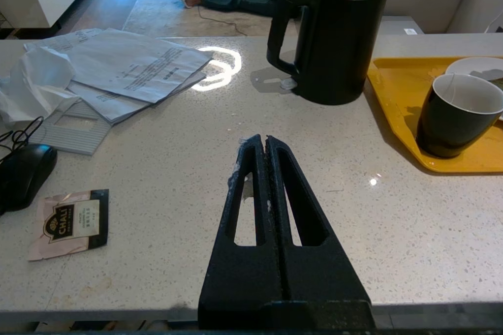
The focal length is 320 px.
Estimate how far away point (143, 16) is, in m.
2.695
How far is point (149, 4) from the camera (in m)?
2.871
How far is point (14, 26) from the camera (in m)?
2.369
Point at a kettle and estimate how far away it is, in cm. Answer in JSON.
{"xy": [342, 4], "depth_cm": 44.9}
